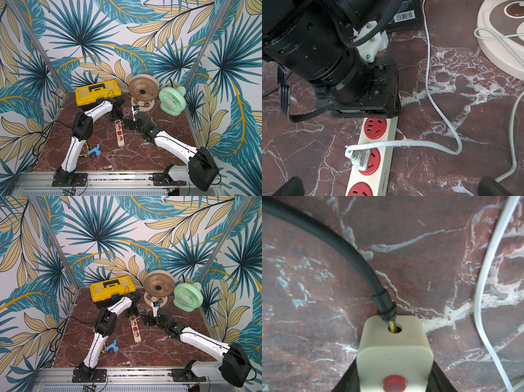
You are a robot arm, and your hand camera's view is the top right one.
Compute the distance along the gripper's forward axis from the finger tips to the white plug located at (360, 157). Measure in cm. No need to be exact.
11 cm.
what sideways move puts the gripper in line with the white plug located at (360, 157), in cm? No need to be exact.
Left 4 cm.
